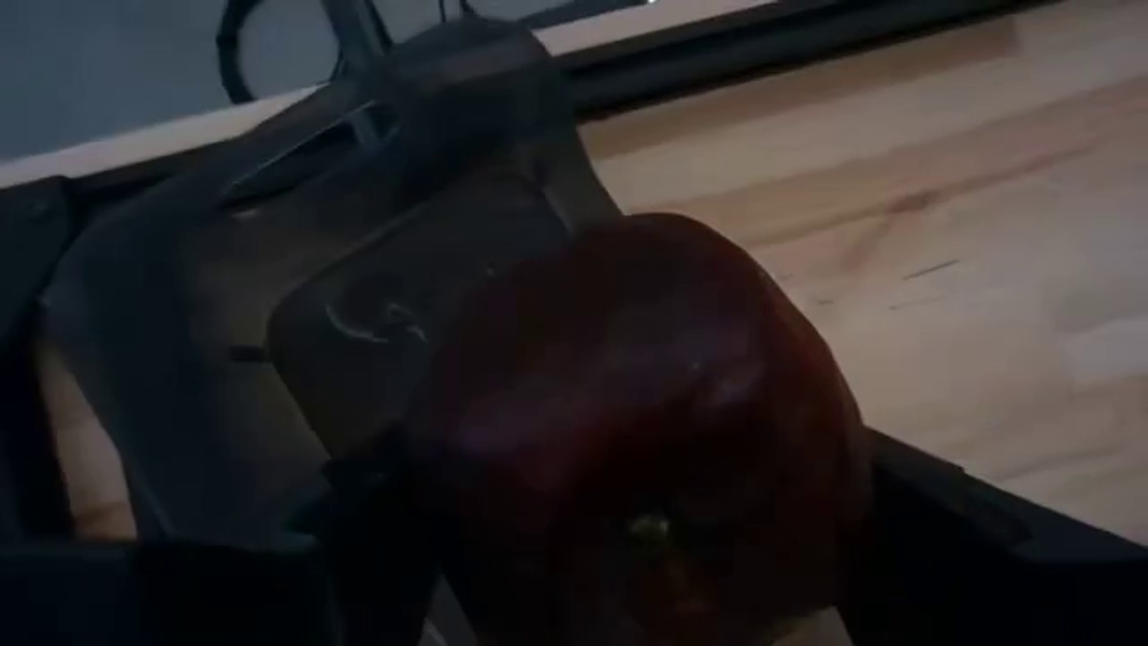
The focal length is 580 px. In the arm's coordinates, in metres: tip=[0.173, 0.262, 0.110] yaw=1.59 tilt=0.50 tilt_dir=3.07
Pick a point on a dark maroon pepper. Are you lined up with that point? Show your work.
Dark maroon pepper: at (646, 422)
Spot straight below the gripper: (632, 430)
Gap right in the image ~ -0.004 m
Gap up in the image ~ 0.001 m
Image right, in the arm's axes = (cos(yaw), sin(yaw)) = (cos(1.59), sin(1.59)) = (-0.019, 1.000)
Image up, in the arm's axes = (-sin(yaw), cos(yaw)) = (-1.000, -0.019)
Move = gap right * image right + gap up * image up = -0.004 * (-0.019, 1.000) + 0.001 * (-1.000, -0.019) = (-0.001, -0.004) m
Target = tip + move = (0.173, 0.262) + (-0.001, -0.004) = (0.172, 0.258) m
Length of the move = sqrt((-0.001)**2 + (-0.004)**2) = 0.004 m
Lined up (within 0.02 m)? 0.004 < 0.02, so yes
